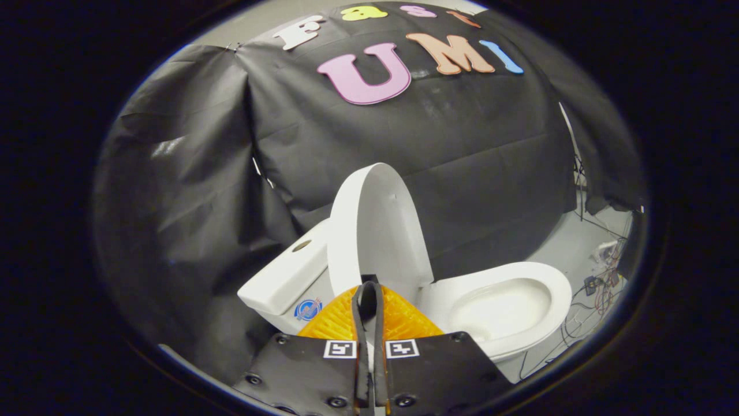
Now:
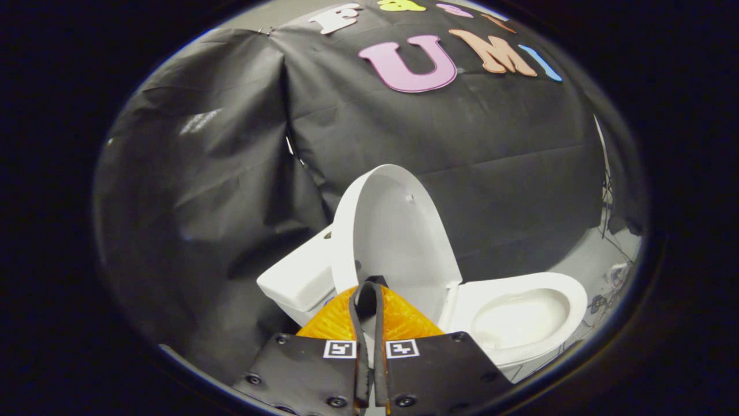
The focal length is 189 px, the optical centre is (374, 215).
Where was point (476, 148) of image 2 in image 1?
[434, 152]
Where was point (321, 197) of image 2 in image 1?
[291, 213]
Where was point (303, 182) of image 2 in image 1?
[272, 201]
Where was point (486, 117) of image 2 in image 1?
[441, 120]
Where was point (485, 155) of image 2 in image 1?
[443, 158]
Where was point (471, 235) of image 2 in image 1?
[440, 236]
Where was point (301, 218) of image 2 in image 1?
[273, 235]
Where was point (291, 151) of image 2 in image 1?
[258, 172]
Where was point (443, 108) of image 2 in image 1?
[398, 117]
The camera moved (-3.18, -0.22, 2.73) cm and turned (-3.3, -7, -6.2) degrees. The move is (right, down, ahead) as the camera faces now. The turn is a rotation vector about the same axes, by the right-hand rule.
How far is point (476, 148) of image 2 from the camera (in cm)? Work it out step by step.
Same point in image 1: (434, 152)
Lens distortion: too large to triangulate
Depth by eye ≈ 50.4 cm
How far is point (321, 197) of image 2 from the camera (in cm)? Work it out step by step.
Same point in image 1: (291, 213)
Lens distortion: small
With the camera's turn undone = (291, 213) rotated by (3.3, 7, 6.2) degrees = (318, 195)
Parallax in x = 318 - 321 = -3 px, too small to triangulate
Depth by eye ≈ 62.9 cm
